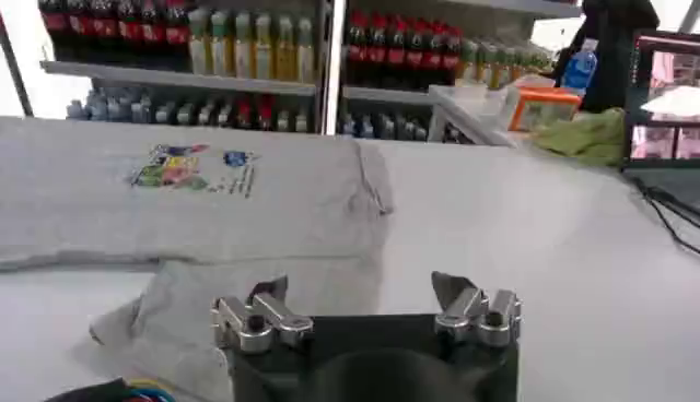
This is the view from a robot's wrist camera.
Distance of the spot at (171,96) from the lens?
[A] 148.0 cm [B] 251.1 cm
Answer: A
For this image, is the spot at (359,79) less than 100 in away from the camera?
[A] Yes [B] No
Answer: A
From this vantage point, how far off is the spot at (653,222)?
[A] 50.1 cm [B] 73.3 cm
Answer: A
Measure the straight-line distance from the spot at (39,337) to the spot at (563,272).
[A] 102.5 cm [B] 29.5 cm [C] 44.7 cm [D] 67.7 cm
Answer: C
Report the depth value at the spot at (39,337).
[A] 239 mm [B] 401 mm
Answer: A
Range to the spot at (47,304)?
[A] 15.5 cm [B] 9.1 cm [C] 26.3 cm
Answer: C
